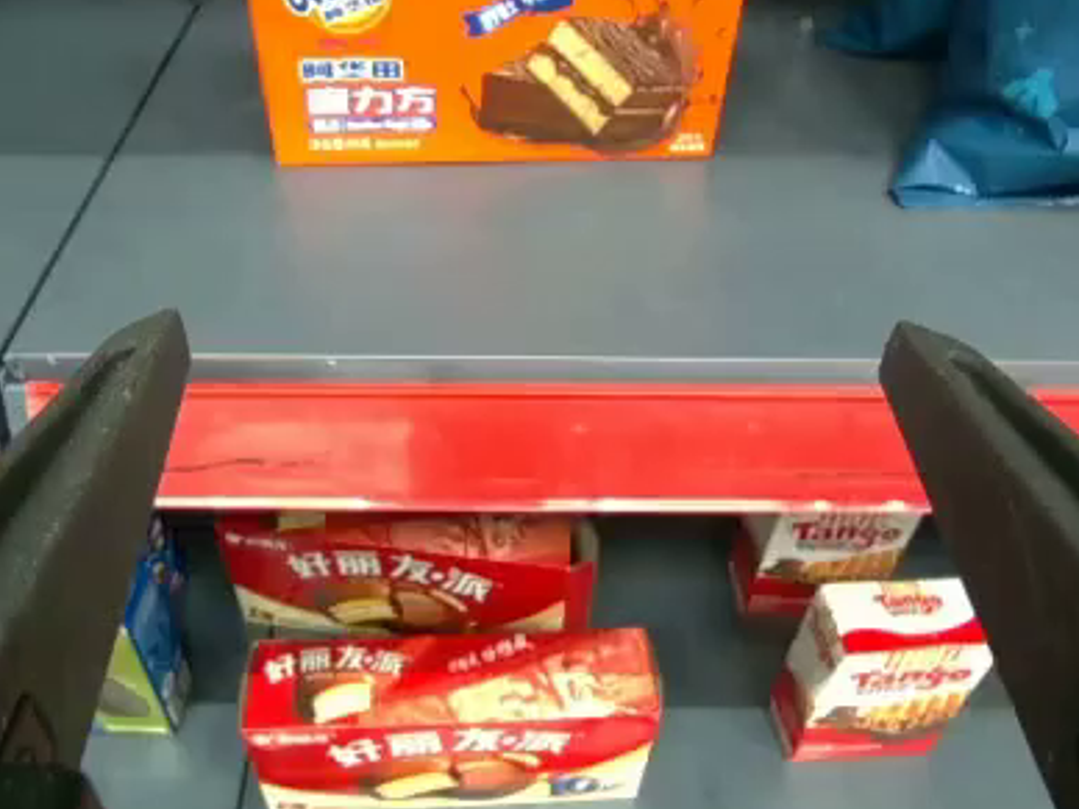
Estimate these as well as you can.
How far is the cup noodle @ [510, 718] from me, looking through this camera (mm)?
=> Approximately 500 millimetres
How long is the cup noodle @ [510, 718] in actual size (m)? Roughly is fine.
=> Approximately 0.23 metres
